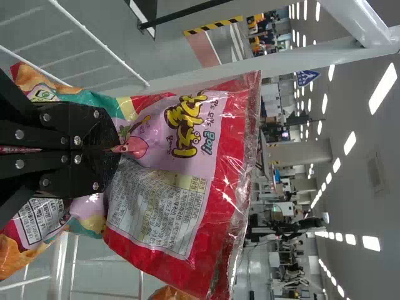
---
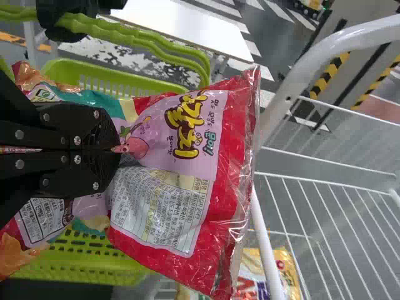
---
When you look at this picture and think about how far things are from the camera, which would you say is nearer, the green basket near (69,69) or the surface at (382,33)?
surface at (382,33)
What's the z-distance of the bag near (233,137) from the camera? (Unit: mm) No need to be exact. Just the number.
176
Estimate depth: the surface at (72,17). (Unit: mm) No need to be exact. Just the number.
242
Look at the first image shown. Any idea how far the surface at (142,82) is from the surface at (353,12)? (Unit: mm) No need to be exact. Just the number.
188
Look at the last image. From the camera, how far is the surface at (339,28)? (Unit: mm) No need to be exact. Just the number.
2518
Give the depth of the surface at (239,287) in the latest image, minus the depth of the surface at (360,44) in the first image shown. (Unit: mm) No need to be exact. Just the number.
211
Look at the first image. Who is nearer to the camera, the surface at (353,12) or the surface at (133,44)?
surface at (353,12)
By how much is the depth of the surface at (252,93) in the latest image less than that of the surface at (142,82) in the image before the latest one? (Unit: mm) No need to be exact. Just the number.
52
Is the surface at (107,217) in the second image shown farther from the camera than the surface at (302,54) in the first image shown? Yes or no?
No.
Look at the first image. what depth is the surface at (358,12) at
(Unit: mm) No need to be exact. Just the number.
157
